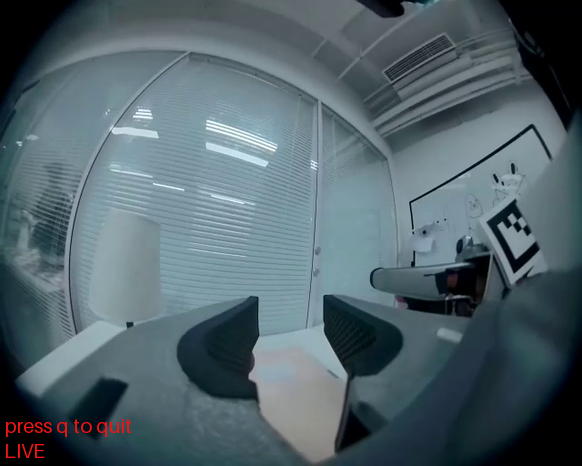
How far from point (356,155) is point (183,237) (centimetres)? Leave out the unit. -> 132.2
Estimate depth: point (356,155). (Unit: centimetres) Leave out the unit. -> 104.2
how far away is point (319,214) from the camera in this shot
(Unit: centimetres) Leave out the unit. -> 72.0
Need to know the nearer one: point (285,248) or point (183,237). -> point (183,237)
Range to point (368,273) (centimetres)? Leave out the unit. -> 89.4
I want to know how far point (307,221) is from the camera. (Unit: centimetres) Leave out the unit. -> 69.4
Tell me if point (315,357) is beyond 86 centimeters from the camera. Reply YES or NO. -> NO
